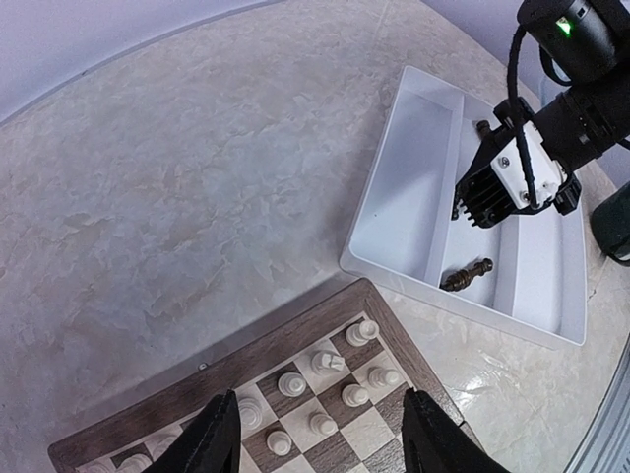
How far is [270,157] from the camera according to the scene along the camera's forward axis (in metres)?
0.328

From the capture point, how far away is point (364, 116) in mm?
373

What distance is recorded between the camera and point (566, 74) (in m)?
0.180

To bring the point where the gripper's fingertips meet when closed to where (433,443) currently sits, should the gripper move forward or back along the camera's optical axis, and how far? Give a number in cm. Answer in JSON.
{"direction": "back", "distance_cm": 2.9}

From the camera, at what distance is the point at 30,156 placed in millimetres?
282

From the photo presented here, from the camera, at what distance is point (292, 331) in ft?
0.788

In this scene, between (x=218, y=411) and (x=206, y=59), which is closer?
(x=218, y=411)

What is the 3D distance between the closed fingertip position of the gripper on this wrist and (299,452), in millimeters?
147

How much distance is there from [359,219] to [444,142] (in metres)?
0.159

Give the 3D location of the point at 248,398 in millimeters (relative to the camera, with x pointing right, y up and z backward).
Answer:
(-46, -109, -214)

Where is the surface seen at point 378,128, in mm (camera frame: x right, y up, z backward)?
(69, 120, -369)

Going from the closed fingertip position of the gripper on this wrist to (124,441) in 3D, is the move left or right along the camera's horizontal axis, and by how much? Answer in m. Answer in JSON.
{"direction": "left", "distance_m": 0.133}

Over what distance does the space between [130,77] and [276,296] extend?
31.2 centimetres

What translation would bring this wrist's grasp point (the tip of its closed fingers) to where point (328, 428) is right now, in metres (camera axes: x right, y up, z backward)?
(0.007, -0.079, -0.119)

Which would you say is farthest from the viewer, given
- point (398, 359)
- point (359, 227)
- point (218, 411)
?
point (359, 227)

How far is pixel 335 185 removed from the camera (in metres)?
0.326

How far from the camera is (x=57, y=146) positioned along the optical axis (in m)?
0.292

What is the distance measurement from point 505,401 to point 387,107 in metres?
0.340

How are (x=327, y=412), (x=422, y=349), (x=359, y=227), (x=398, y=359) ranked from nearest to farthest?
(x=327, y=412), (x=398, y=359), (x=422, y=349), (x=359, y=227)

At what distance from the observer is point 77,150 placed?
0.295m

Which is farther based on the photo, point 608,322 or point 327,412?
point 608,322

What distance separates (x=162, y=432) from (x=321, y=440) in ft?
0.357

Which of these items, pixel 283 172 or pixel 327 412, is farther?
pixel 283 172

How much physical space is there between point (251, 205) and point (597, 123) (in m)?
0.288

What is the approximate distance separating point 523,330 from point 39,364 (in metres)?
0.422

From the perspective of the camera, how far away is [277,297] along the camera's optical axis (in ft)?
0.900

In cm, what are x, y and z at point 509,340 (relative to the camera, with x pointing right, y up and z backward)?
(18.7, -10.0, -29.2)
